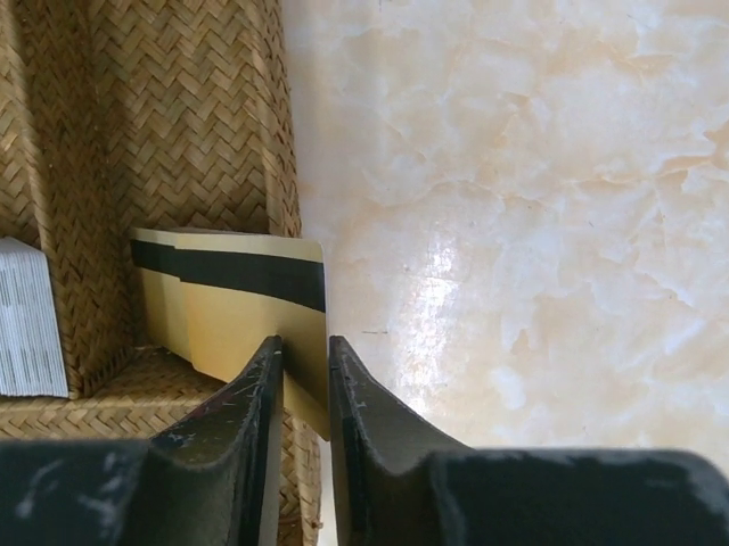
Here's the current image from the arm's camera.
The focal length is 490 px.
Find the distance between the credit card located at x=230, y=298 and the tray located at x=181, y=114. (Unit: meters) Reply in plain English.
From the credit card located at x=230, y=298 to the tray located at x=181, y=114 it is 0.100 meters.
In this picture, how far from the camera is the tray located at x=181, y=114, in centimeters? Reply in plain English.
Looking through the camera, the tray located at x=181, y=114 is about 21.5 centimeters away.
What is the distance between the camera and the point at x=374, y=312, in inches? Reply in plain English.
The range from the camera to the point at x=374, y=312 is 9.5 inches.
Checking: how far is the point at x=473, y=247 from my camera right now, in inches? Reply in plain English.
The z-distance from the camera to the point at x=473, y=247 is 9.4 inches.
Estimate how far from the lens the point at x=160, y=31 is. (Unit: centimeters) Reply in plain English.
In camera coordinates, the point at x=160, y=31 has a depth of 20.7 centimeters.
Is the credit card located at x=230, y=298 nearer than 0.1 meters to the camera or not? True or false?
False.
